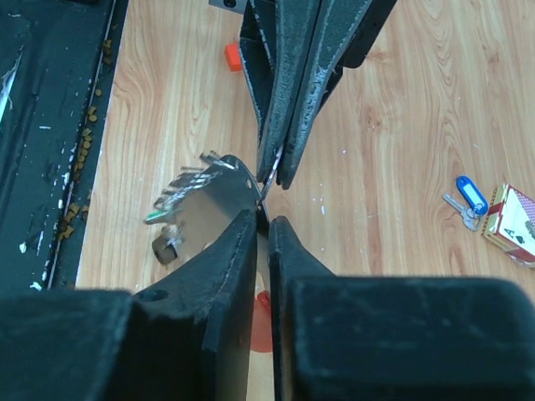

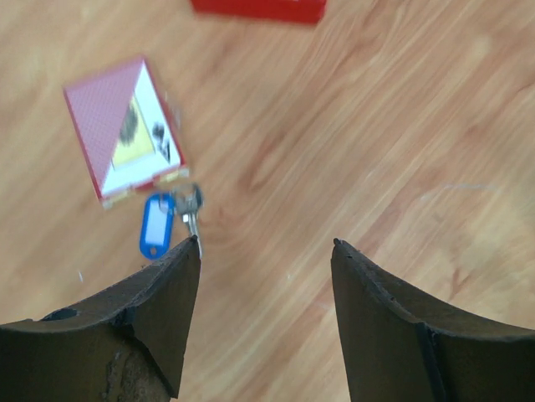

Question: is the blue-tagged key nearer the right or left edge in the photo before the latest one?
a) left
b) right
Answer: b

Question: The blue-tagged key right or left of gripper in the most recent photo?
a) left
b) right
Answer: a

